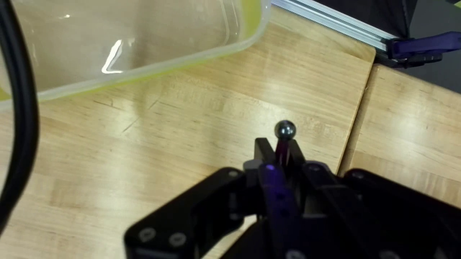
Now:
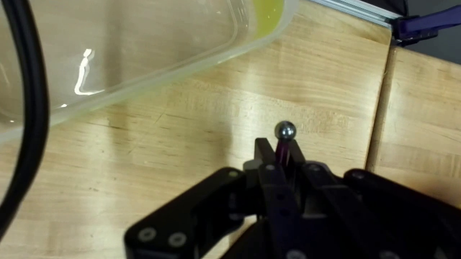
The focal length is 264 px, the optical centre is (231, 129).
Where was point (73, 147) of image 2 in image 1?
[80, 120]
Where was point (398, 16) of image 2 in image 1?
[394, 37]
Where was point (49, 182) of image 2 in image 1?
[58, 146]
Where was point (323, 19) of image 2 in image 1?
[310, 34]
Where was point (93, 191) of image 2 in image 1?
[92, 158]
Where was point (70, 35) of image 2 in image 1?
[89, 28]
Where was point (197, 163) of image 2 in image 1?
[181, 147]
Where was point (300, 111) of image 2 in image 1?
[279, 113]
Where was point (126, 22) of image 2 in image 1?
[135, 21]
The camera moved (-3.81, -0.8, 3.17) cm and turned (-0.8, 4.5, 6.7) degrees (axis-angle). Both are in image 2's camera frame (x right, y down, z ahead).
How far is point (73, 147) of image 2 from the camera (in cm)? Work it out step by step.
Match in image 1: (80, 120)
Lens distortion: small
Without the rotation = (80, 120) rotated by (0.8, -4.5, -6.7) degrees = (51, 136)
Parallax in x = 51 - 73 = -22 px
Pixels from centre = 51 - 231 = -180 px
Depth = (focal length · move right - pixels from centre · move ahead) / parallax = (264 · (-3.81) - (-180) · 3.17) / (-22) = (-1005.84 - (-570.6)) / (-22) = -435.24 / (-22) = 19.8 cm
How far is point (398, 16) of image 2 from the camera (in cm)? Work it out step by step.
Match in image 1: (394, 37)
Lens distortion: small
Without the rotation = (394, 37) rotated by (0.8, -4.5, -6.7) degrees = (356, 20)
Parallax in x = 356 - 398 = -42 px
Pixels from centre = 356 - 231 = 125 px
Depth = (focal length · move right - pixels from centre · move ahead) / parallax = (264 · (-3.81) - 125 · 3.17) / (-42) = (-1005.84 - 396.25) / (-42) = -1402.09 / (-42) = 33.4 cm
